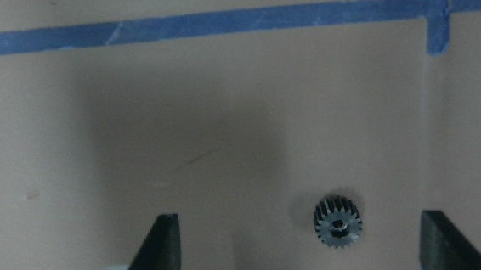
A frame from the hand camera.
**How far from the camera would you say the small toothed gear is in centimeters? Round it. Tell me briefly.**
Along the camera's viewing axis, the small toothed gear is 18 cm out.

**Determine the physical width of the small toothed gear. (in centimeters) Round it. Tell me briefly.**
Side to side, the width of the small toothed gear is about 2 cm.

